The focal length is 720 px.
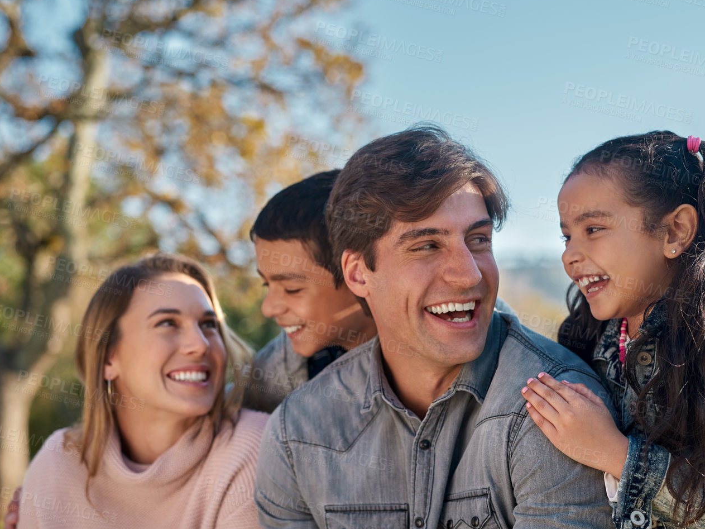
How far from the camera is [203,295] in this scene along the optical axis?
11.7 ft

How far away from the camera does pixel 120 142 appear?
11.3 meters

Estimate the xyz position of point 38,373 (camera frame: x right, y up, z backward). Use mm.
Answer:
(-4849, -1688, -10933)

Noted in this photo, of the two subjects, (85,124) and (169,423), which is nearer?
(169,423)

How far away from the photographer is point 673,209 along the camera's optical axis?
8.59ft

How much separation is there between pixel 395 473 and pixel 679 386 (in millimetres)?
1011

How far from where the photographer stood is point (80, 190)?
11248 mm

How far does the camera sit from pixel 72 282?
10413 millimetres

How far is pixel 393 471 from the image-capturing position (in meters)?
2.65

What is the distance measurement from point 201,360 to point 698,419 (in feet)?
7.02

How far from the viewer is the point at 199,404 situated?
3.33 meters

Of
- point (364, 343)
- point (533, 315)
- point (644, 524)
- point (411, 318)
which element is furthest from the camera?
point (533, 315)

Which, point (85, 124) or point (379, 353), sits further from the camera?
point (85, 124)

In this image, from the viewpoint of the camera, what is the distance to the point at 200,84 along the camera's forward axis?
1096cm

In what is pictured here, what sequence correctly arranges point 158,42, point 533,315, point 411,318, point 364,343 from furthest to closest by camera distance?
point 158,42 > point 533,315 > point 364,343 > point 411,318

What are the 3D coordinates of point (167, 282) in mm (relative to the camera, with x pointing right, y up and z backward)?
(-913, -91, -3522)

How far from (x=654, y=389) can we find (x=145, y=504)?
7.49 ft

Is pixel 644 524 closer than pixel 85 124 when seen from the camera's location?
Yes

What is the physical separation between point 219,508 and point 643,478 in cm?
185

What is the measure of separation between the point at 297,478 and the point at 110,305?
1.37 metres

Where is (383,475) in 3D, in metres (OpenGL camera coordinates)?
(0.11, -0.77, -2.65)

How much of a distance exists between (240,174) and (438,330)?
888cm

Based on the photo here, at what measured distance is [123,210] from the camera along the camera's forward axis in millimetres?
11979
